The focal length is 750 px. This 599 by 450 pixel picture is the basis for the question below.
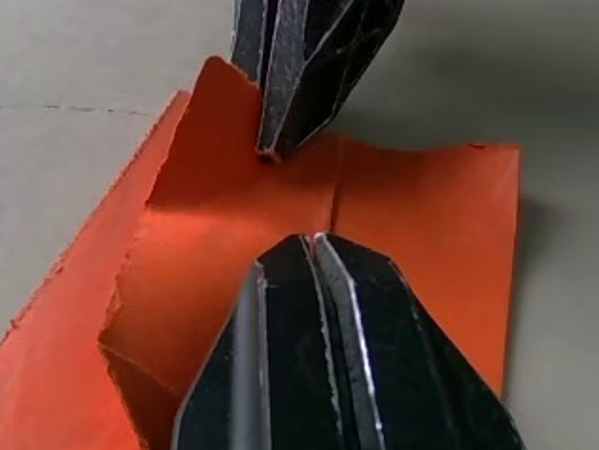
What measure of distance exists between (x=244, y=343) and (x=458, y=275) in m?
0.064

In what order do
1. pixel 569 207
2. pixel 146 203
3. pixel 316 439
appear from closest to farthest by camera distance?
1. pixel 316 439
2. pixel 146 203
3. pixel 569 207

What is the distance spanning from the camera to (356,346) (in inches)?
2.66

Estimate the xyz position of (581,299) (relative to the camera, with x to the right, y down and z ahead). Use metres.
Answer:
(0.049, 0.013, 0.132)

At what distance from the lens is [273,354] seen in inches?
2.64

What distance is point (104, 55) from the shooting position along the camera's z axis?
0.533 ft

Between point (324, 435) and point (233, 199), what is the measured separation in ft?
0.231

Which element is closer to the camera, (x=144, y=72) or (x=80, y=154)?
(x=80, y=154)

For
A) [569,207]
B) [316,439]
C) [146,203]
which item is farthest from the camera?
[569,207]

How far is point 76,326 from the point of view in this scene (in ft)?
0.354

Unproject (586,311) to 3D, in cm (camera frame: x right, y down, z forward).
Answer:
(4.9, 1.5, 13.0)

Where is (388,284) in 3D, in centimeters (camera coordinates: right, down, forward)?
(0.9, 0.6, 7.6)

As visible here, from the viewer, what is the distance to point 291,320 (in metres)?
0.071

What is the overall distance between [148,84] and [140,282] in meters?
0.059

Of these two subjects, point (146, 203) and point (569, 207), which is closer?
point (146, 203)

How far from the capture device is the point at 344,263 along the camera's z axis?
0.258 feet

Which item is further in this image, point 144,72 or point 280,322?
point 144,72

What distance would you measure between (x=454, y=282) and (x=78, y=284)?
0.061 meters

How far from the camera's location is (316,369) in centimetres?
6.6

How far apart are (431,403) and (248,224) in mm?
61

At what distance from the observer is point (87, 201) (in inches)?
5.11

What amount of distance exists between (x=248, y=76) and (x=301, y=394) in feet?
0.276

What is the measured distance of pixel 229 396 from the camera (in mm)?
67
